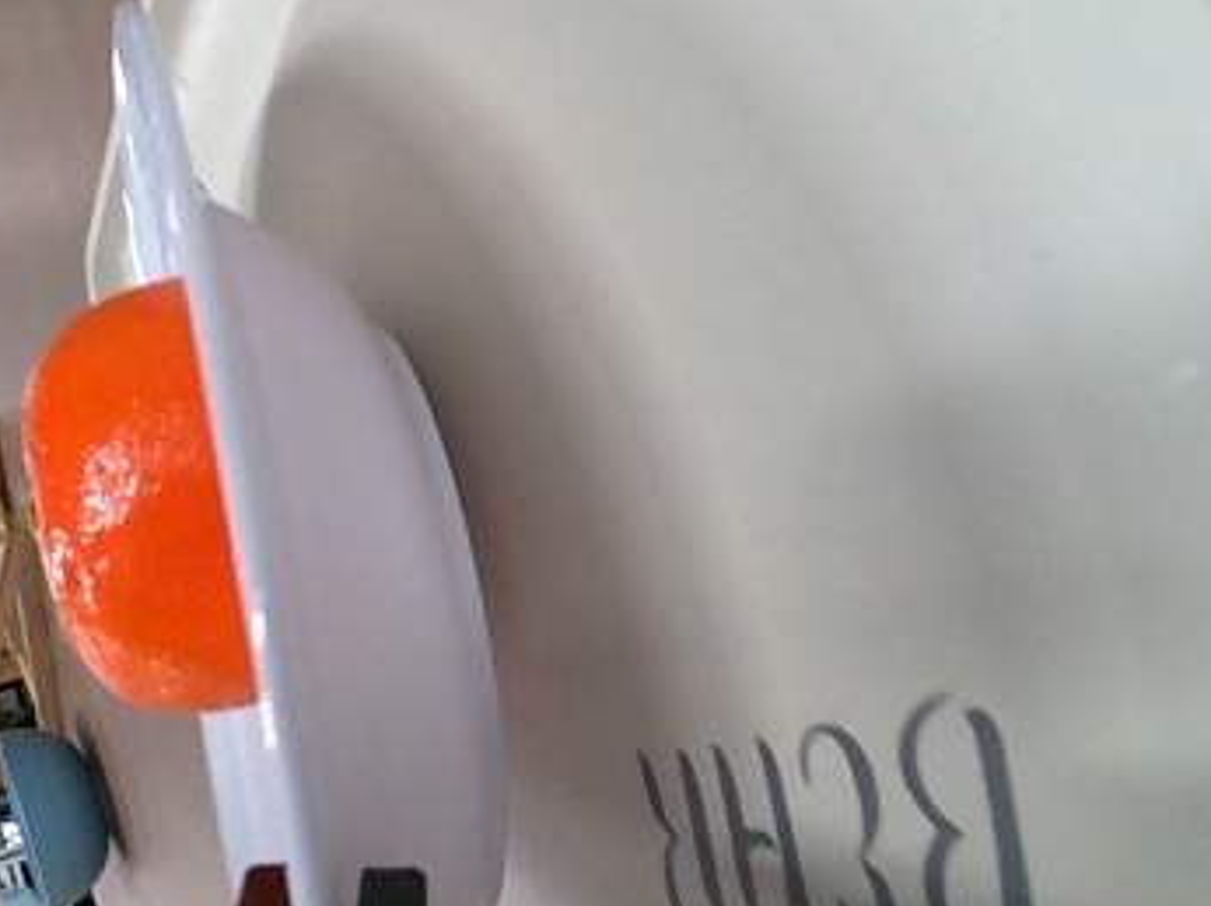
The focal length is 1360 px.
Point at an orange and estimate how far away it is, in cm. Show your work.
Location: (127, 508)
Edges: (93, 308), (164, 708)
Span in pixels = sqrt((164 - 93)^2 + (708 - 308)^2) = 406 px
Actual span ≈ 6.4 cm
Depth = focal length * actual span / span in pixels = 1360 * 6.4 / 406 = 21.4 cm
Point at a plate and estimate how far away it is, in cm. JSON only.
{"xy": [362, 764], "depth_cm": 15.8}
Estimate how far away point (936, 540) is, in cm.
13.5
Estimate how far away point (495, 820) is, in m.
0.180
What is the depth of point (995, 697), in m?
0.133
